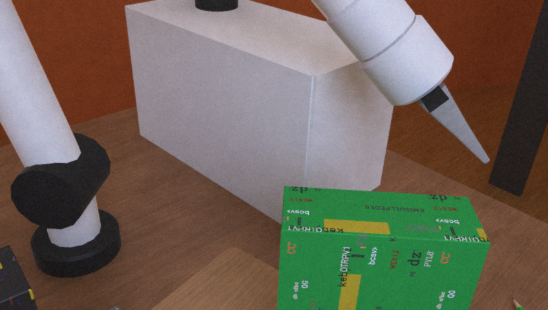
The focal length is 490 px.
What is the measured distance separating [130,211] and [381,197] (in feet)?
1.51

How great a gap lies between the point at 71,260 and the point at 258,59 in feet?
1.16

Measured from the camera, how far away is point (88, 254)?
634mm

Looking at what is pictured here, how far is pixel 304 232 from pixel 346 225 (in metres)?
0.04

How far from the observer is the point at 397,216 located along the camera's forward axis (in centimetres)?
42.1

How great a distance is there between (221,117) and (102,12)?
7.188 ft

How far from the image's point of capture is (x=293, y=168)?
27.03 inches

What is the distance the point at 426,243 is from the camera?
15.69 inches

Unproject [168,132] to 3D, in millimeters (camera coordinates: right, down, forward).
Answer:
(-191, -42, 897)

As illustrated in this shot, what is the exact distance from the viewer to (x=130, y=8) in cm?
84.8

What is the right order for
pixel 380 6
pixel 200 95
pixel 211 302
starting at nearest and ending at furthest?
1. pixel 380 6
2. pixel 211 302
3. pixel 200 95

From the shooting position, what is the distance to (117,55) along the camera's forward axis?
279.8 cm

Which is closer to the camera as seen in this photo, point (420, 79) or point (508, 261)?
point (420, 79)

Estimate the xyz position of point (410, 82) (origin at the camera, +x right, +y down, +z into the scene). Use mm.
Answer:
(136, -72, 491)

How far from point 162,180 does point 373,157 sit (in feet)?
1.17

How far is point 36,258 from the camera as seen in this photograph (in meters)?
0.64

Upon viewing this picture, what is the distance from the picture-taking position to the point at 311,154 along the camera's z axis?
25.92 inches

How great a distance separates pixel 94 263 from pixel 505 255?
1.876 feet

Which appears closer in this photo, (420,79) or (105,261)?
(420,79)

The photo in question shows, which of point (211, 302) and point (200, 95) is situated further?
point (200, 95)

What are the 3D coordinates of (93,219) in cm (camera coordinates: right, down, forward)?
(-23.8, 8.5, 65.0)

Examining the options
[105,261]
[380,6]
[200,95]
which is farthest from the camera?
[200,95]

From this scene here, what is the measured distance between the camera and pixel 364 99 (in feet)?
2.32
